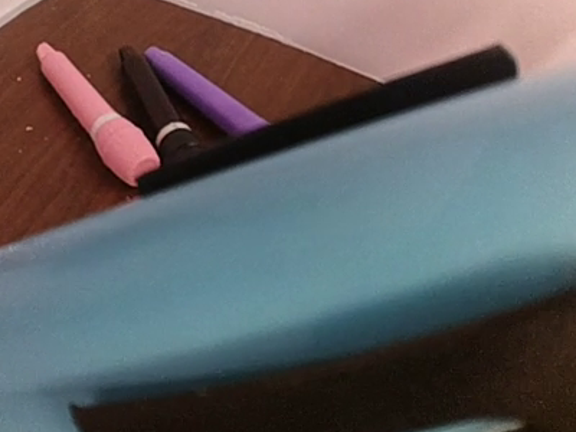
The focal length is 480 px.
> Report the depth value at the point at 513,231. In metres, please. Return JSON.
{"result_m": 0.047}
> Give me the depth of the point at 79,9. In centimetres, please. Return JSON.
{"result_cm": 58.9}
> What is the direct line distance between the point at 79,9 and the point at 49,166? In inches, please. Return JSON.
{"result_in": 11.9}
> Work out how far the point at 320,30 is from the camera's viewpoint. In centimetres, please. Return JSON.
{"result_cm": 70.1}
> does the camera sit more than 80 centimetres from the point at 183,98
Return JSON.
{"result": false}
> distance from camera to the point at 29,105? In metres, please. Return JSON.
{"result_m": 0.454}
